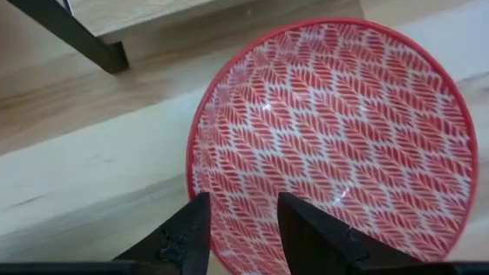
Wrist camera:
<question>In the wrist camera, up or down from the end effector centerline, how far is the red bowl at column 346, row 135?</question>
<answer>17 mm up</answer>
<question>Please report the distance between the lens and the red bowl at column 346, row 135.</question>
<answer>140 mm</answer>
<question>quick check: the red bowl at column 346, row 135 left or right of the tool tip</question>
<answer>right</answer>
